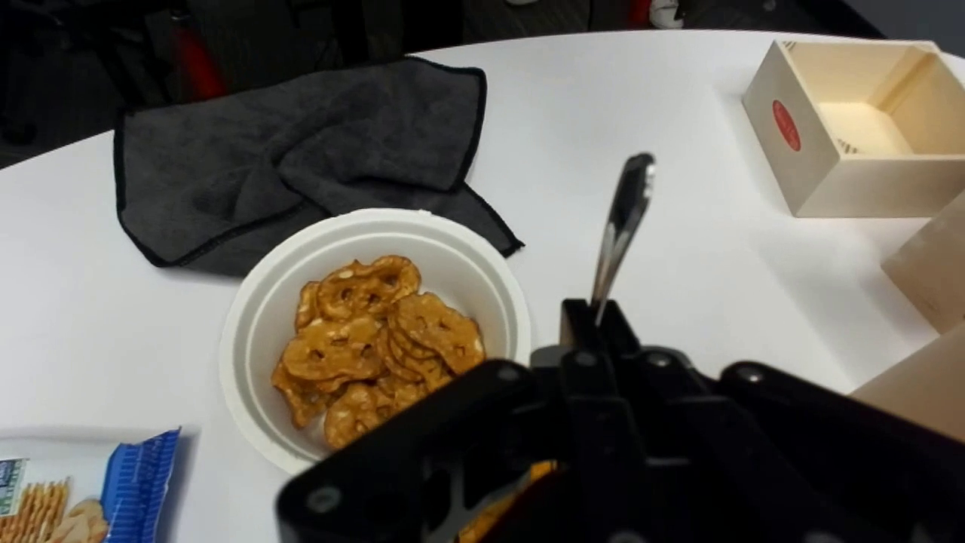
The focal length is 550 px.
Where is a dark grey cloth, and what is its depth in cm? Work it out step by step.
Pixel: (259, 161)
Opposite edges: (117, 182), (473, 155)
Size in the image = sqrt((473 - 117)^2 + (182 - 155)^2) = 357 px
True size: about 25.6 cm
Depth = focal length * true size / size in the image = 550 * 25.6 / 357 = 39.4 cm
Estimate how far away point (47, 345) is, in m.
0.33
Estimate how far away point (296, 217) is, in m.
0.36
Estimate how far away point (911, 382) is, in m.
0.22
